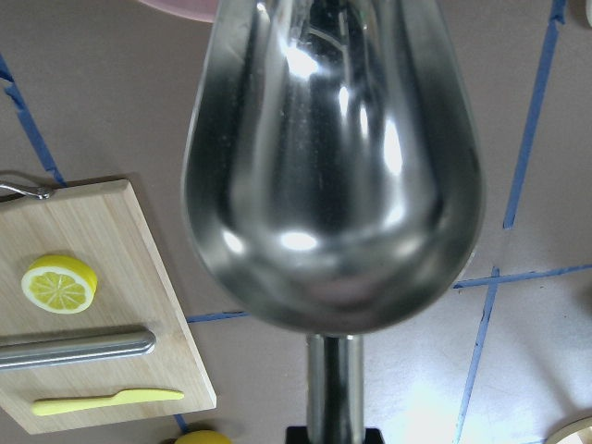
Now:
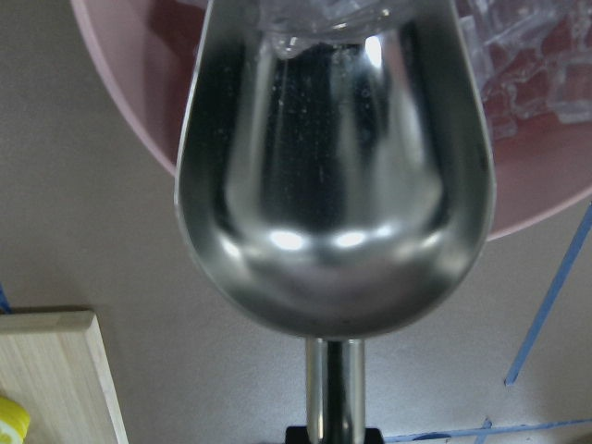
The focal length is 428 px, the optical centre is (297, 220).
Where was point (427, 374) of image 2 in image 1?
hidden
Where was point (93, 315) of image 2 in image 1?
[128, 182]
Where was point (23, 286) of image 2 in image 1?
[71, 160]
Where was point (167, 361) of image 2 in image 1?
hidden
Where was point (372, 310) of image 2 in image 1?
moved
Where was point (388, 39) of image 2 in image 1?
out of view
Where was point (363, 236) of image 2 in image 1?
moved
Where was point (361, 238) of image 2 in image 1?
moved
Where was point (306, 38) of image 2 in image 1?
out of view
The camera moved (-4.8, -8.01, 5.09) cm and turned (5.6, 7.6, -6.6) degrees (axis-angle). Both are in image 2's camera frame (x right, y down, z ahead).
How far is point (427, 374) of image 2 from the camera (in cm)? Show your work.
Same point in image 1: hidden, so can't triangulate
Depth ≈ 36.8 cm
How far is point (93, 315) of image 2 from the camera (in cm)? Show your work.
Same point in image 1: (128, 182)
Lens distortion: small
Without the rotation = (128, 182) rotated by (-5.6, -7.6, 6.6) degrees = (63, 199)
Disparity in y = 199 − 315 = -116 px
Pixels from centre = 199 − 220 = -21 px
Depth = (focal length × move down − pixels from centre × move ahead) ÷ disparity = (428 × (-8.01) − (-21) × 5.09) ÷ (-116) = (-3428.28 − (-106.89)) ÷ (-116) = -3321.39 ÷ (-116) = 28.6 cm
